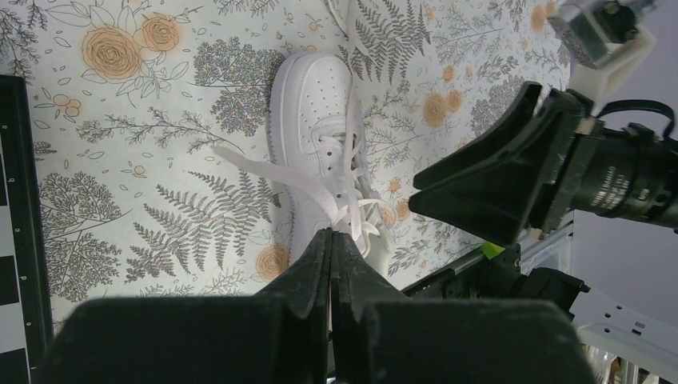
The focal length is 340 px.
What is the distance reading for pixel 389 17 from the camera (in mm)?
406

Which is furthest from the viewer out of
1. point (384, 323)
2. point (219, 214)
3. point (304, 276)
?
point (219, 214)

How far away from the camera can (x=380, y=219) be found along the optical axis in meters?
0.307

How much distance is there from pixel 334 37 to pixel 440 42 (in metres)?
0.166

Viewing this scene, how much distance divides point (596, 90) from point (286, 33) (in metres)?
0.268

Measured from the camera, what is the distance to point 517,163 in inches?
8.98

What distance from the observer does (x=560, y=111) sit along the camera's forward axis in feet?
0.653

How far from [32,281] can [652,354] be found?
59.3 centimetres

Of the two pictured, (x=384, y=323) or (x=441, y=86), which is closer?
(x=384, y=323)

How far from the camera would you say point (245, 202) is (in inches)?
13.64

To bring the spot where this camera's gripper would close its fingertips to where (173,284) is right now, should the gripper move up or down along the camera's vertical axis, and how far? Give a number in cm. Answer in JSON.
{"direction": "down", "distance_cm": 6.5}

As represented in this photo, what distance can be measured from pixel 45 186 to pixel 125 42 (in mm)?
128

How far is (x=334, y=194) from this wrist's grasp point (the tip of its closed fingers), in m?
0.153

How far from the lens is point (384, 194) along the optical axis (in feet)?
1.455

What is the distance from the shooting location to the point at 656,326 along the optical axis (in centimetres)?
39.2

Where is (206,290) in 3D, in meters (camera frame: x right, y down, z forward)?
(-0.133, 0.093, 0.339)

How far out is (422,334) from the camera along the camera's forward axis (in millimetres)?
31

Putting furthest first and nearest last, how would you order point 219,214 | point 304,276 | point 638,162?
point 219,214 > point 638,162 > point 304,276

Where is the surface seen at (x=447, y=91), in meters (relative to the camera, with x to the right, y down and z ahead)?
(0.148, -0.145, 0.477)

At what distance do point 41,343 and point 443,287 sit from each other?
0.473 meters

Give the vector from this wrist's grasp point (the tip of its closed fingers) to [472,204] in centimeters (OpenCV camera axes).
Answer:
(9.8, -1.2, 10.2)

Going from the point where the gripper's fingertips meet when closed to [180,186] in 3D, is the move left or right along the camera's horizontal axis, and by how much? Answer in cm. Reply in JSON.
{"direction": "left", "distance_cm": 14.4}

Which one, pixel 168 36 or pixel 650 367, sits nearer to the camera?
pixel 168 36

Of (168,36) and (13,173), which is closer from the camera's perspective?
(13,173)

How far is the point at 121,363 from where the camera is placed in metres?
0.029

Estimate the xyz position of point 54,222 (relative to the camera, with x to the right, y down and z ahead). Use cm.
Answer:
(-22.4, 2.1, 26.6)

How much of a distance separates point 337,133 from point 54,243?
0.245 m
